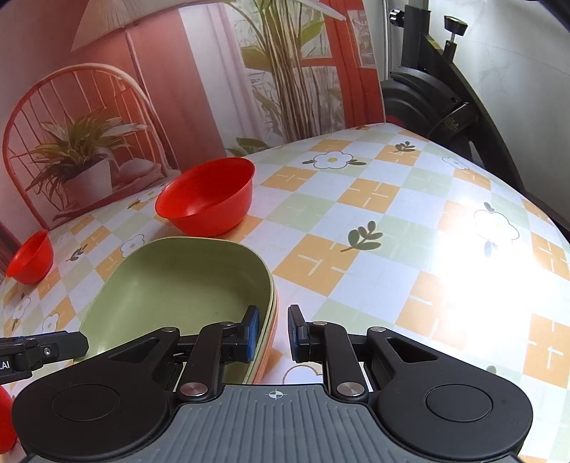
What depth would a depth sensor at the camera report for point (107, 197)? 543 millimeters.
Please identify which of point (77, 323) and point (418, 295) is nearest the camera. Point (418, 295).
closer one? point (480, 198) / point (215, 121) Point (480, 198).
